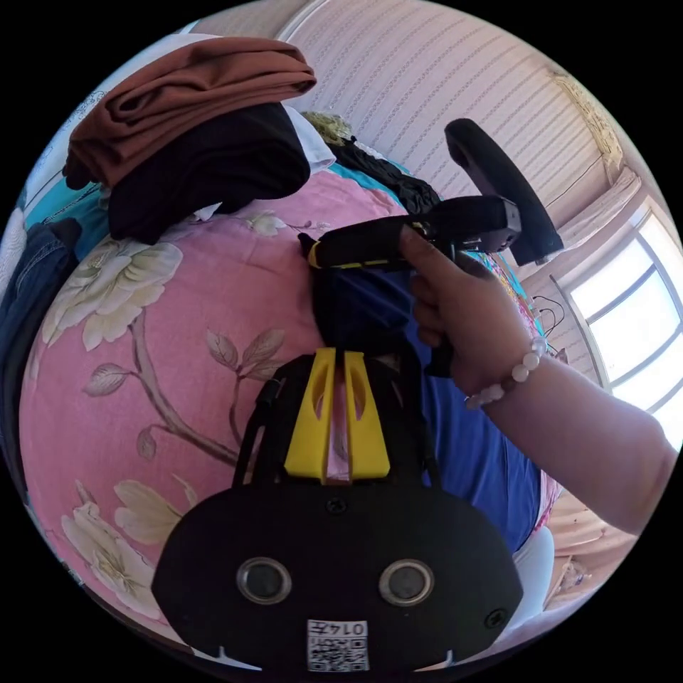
What distance separates pixel 436,401 from the camera, in cm? Return JSON. Answer: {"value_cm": 17.8}
What distance separates pixel 255,320 from the camera, in cm? Return JSON. Answer: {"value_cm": 14.4}
What distance separates pixel 208,213 from the camera, in cm? Return JSON. Answer: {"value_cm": 13.5}
What distance separates pixel 368,289 from the camera, in cm? Return JSON. Answer: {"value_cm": 19.9}
What distance separates pixel 495,258 from the camera, in cm? Return JSON. Answer: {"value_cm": 94.2}
What distance separates pixel 494,482 from the camera, in cm? Return JSON. Answer: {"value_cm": 18.1}
